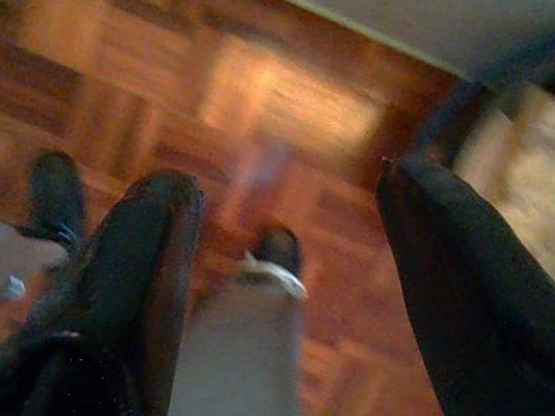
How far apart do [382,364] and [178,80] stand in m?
0.524

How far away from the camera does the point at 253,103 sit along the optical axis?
59.6 centimetres

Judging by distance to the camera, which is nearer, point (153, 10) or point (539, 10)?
point (539, 10)

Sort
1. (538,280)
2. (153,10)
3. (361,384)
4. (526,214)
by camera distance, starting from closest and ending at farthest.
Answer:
(538,280), (526,214), (153,10), (361,384)

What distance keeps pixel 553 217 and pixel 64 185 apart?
1.991 ft

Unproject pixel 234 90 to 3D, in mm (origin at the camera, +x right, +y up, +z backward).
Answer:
(-60, 162, -594)

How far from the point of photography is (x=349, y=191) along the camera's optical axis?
24.29 inches

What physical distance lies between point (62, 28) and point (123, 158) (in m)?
0.188

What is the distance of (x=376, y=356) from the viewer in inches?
26.28

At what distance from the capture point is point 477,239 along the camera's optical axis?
2.56 inches

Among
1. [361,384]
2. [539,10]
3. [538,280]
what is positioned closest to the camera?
[538,280]

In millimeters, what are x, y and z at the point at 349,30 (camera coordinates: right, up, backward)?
(95, 236, -571)

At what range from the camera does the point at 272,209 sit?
62.5 cm

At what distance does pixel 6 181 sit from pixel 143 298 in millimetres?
682

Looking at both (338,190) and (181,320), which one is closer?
(181,320)

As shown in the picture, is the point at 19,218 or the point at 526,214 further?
the point at 19,218

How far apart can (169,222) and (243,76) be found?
1.801ft

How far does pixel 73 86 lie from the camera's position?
0.596 m

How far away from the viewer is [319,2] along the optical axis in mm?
559

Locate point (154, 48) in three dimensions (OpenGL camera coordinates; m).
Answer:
(-0.167, 0.215, -0.584)

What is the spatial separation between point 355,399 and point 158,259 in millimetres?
704

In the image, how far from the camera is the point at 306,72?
0.584 metres

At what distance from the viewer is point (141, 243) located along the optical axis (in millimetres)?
66
